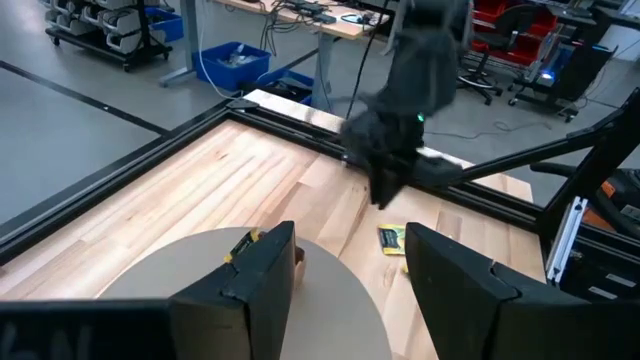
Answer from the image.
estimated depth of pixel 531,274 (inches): 21.9
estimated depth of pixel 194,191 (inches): 23.0
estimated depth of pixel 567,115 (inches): 135.3
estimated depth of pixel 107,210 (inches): 20.5
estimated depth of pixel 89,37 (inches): 109.1
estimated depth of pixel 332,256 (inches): 20.4
